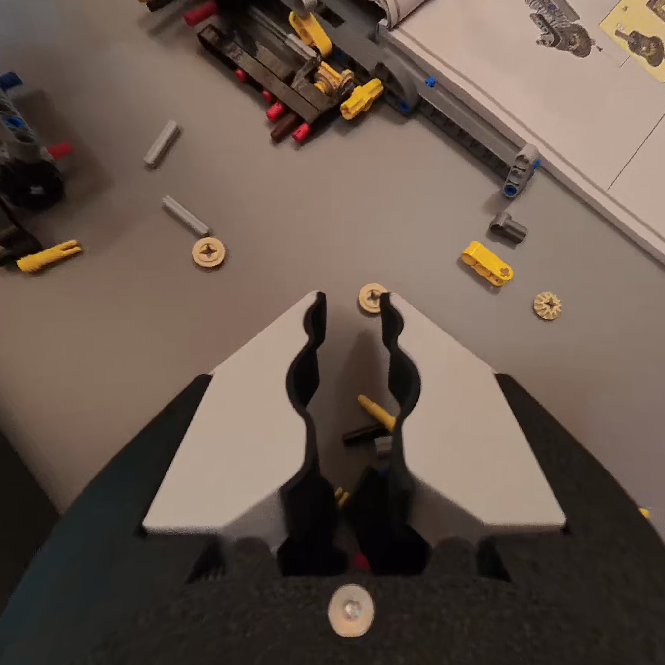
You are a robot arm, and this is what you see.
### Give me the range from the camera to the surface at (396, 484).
2.9 inches

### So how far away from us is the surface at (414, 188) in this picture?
7.2 inches

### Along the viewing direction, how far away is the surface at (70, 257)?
6.5 inches

